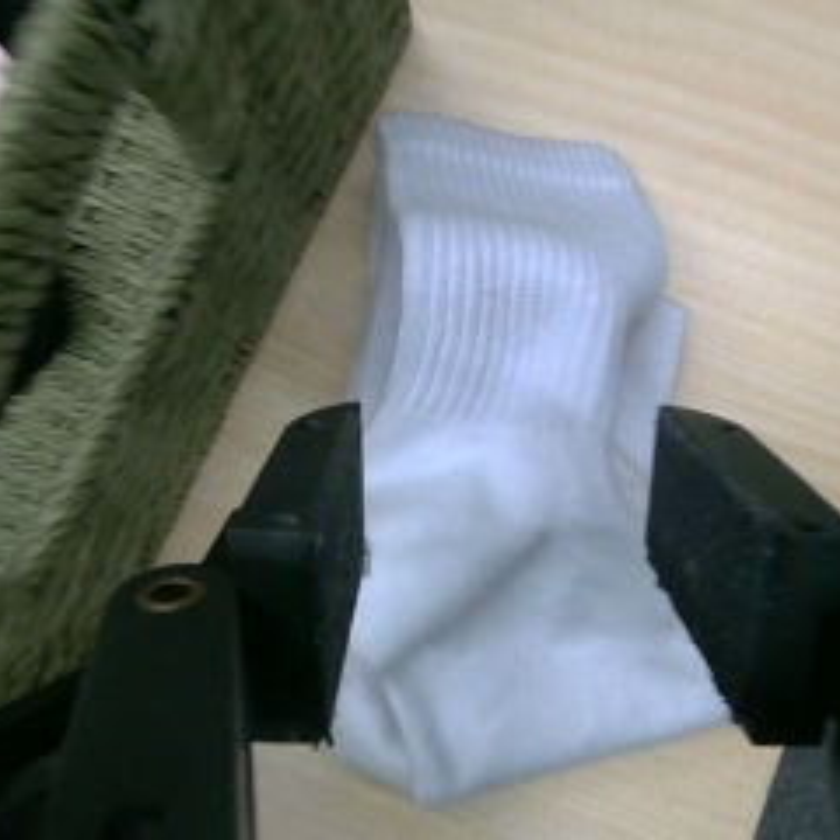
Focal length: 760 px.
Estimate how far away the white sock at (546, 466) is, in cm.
19.3
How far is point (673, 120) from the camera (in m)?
0.21
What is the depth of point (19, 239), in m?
0.10
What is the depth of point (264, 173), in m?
0.16
